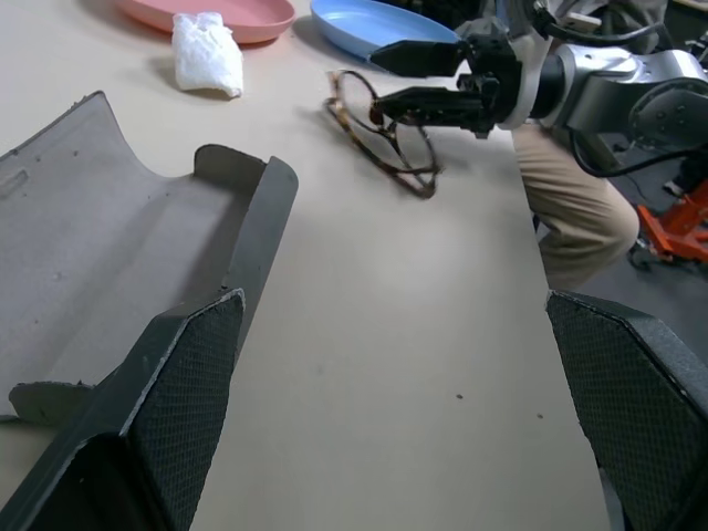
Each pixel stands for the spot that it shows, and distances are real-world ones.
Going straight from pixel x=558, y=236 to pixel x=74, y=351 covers 95.7cm.
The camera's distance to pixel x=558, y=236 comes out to 93.7cm.
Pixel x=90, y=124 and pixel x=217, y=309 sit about 16.1cm from each other.
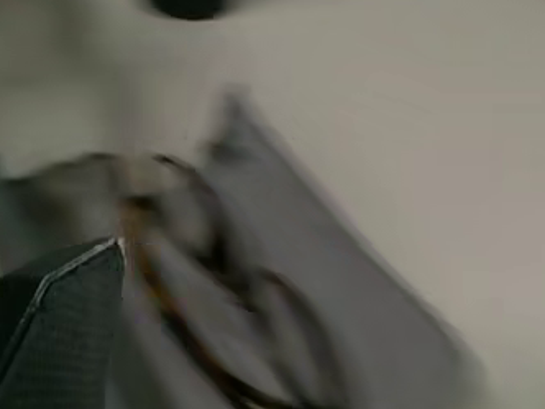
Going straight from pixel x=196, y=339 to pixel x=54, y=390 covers 13.8cm.
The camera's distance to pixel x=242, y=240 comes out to 24.8cm.
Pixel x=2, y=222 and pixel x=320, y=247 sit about 12.1cm from each other.
